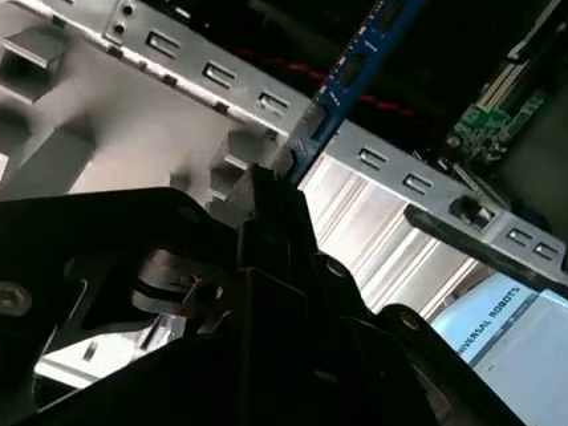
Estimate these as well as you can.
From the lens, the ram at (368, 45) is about 14.8 centimeters away.
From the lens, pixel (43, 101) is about 34.8 centimeters away.
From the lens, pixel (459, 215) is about 22.2 centimeters away.
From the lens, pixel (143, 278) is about 10.9 centimeters away.
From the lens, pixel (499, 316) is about 42.6 centimeters away.
